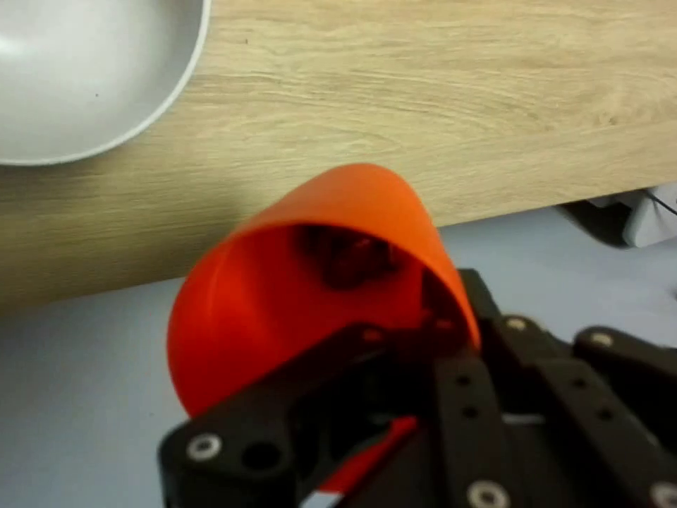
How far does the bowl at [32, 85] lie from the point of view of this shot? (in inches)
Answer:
The bowl at [32, 85] sits about 9.7 in away.
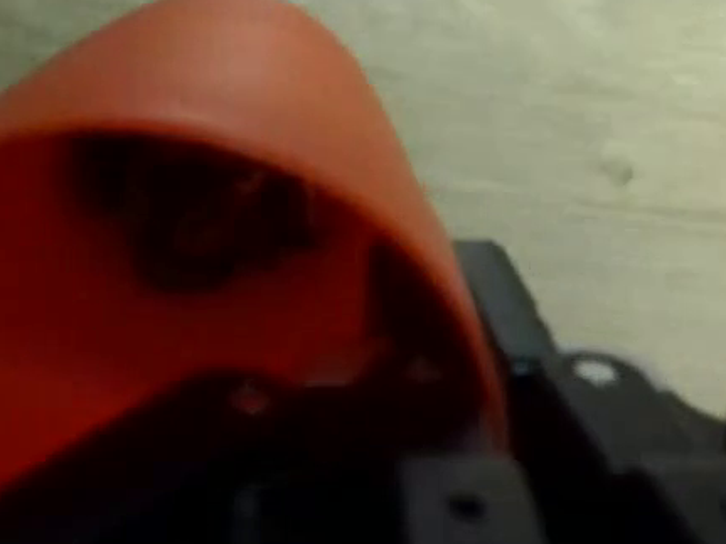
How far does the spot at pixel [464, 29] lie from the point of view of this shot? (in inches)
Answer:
The spot at pixel [464, 29] sits about 12.7 in away.
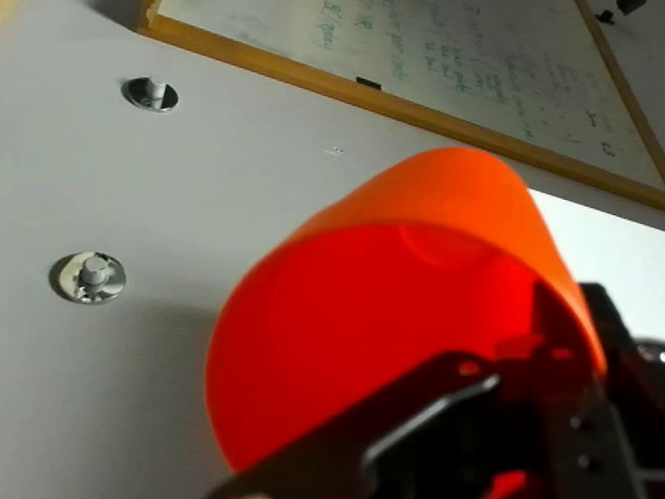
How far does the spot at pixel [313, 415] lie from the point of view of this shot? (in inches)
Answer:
The spot at pixel [313, 415] sits about 7.1 in away.
